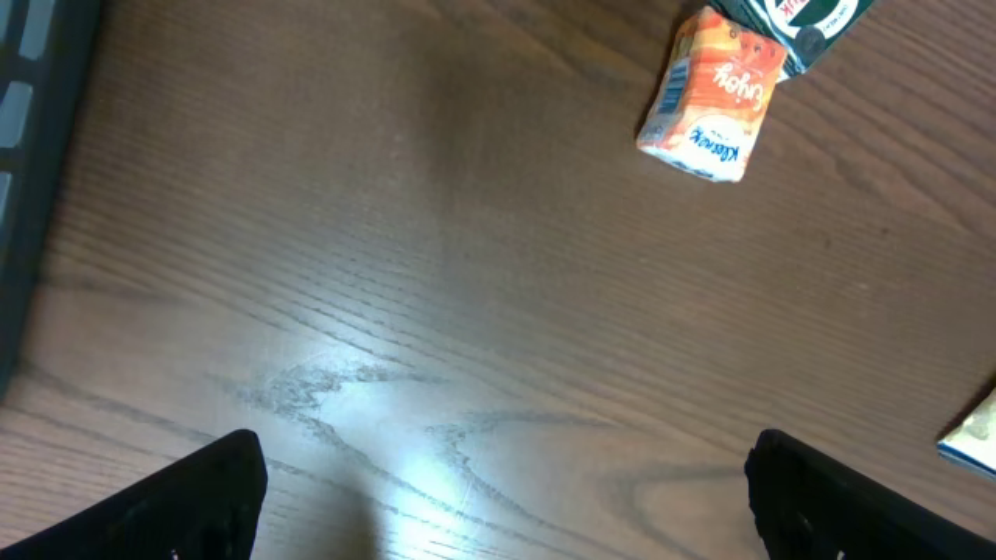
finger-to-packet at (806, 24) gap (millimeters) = 277
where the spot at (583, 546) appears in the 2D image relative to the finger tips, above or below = below
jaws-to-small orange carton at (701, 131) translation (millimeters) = right: 100, up: 29, forward: 188
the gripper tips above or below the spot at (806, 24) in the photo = below
